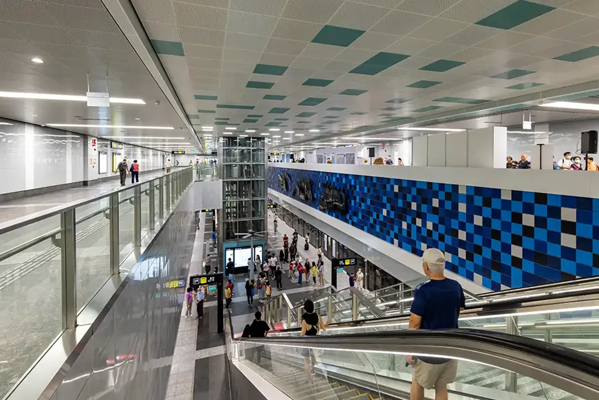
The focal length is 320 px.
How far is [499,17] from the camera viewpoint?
13.8ft

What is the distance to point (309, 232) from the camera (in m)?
25.7

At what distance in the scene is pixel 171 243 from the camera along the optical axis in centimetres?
968

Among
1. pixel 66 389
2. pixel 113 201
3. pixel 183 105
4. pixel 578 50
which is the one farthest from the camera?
pixel 183 105

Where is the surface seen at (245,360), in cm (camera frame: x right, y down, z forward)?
(-122, 362, 731)

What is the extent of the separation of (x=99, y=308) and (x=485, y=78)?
8.14 meters

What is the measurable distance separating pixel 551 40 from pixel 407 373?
5532mm

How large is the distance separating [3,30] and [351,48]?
471 centimetres

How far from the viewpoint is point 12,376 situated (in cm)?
193

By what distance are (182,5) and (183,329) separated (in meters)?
11.5

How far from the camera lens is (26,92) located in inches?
270

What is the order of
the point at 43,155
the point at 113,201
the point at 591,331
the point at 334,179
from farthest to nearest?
the point at 334,179 > the point at 43,155 > the point at 113,201 > the point at 591,331

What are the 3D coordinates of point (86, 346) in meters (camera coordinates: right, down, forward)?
(-1.67, 1.14, 2.53)

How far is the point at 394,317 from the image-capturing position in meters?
3.73

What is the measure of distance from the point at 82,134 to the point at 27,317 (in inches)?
670

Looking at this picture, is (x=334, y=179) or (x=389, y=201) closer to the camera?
(x=389, y=201)

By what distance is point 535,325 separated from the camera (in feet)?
9.17

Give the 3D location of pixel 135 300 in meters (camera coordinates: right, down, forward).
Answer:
(-2.34, 1.43, 4.61)

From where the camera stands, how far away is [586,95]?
815 cm

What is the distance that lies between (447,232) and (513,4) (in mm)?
6883

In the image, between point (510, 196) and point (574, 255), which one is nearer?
point (574, 255)

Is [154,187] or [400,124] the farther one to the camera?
[400,124]

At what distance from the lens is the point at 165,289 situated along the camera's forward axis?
8.79 m
